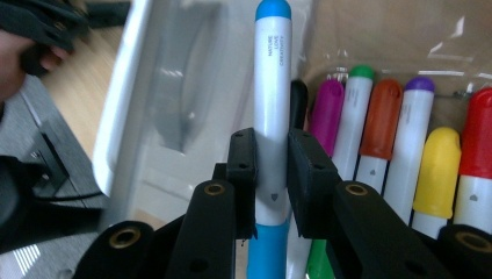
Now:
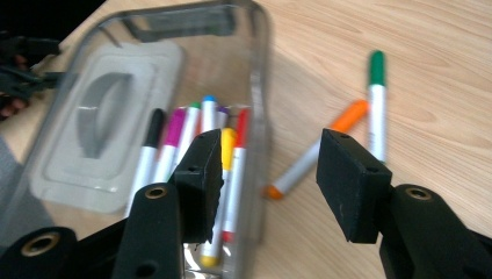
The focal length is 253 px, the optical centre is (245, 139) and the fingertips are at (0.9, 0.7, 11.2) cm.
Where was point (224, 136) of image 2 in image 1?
[440, 145]
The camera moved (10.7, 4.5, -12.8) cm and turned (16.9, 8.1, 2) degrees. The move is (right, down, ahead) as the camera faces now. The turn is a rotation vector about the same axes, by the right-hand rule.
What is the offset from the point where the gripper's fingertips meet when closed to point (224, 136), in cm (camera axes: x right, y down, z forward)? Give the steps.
Match in image 1: (440, 145)
Lens distortion: small
Corrected for the turn = (440, 145) rotated by (-16.9, -8.1, -2) degrees = (397, 212)
Shift in x = 397 − 224 = 173 px
Pixels from centre = 397 − 245 = 152 px
Depth = (focal length × move right − pixels from centre × move ahead) / shift = (253 × 10.7 − 152 × (-12.8)) / 173 = (2707.1 − (-1945.6)) / 173 = 4652.7 / 173 = 26.9 cm
Right of the camera = (x − centre x) × depth / focal length = (224 − 245) × 26.9 / 253 = -2.2 cm
Down from the camera = (y − centre y) × depth / focal length = (136 − 139) × 26.9 / 253 = -0.3 cm
Offset = (right, down, depth) − fingertips = (-2.2, -0.3, 26.9) − (0.9, 0.7, 11.2) = (-3.1, -1.0, 15.7) cm
If I closed now, would that point be between the fingertips? no
